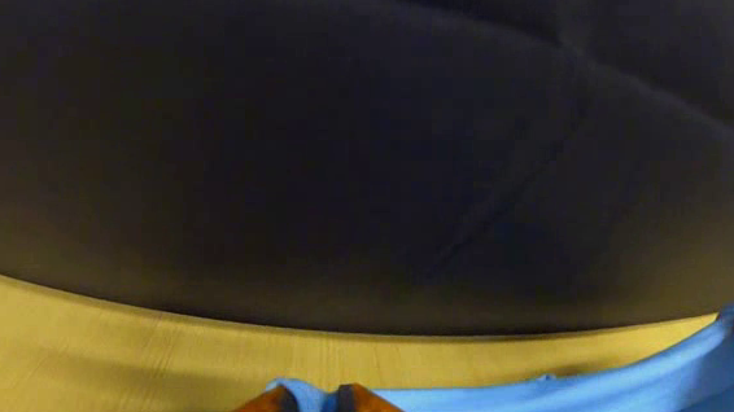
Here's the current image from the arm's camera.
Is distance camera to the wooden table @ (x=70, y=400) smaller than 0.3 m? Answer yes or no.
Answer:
Yes.
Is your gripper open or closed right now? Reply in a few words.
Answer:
Nearly closed, slightly open
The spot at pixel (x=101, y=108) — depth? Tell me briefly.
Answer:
About 0.137 m from the camera.
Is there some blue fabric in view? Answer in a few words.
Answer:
Yes, there is
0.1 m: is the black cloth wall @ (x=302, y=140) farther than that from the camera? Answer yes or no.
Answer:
Yes.
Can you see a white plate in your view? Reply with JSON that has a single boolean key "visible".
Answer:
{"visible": false}
